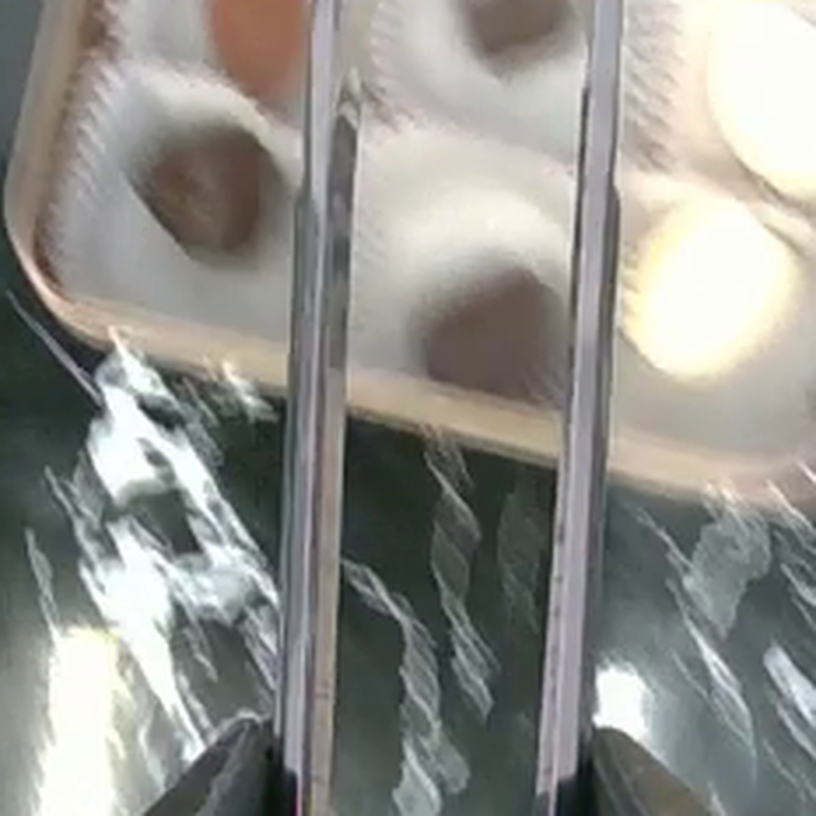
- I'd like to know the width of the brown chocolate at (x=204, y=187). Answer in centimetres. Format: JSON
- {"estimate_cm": 3.0}
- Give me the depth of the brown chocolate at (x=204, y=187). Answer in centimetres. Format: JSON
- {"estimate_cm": 31.6}
